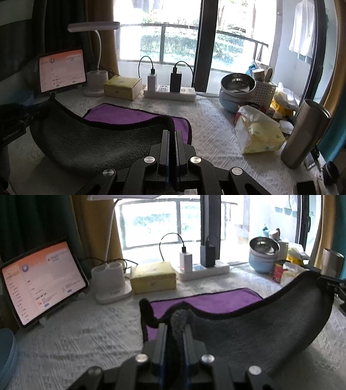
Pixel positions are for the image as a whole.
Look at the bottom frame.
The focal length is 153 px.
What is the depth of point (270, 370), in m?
0.111
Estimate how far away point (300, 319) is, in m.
0.149
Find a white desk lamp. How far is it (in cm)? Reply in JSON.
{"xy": [112, 285], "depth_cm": 39.9}
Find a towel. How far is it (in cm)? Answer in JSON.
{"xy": [254, 329], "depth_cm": 14.2}
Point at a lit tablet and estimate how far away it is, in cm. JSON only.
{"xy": [43, 280], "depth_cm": 29.8}
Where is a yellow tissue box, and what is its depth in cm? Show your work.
Location: (153, 278)
Edge pixels: (130, 280), (176, 274)
Size in pixels = √((176 - 130)² + (280 - 274)²) = 46 px
Physical size ≈ 11.9 cm
Distance from the camera = focal length · physical size / size in pixels = 153 · 11.9 / 46 = 39.6 cm
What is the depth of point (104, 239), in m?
0.432
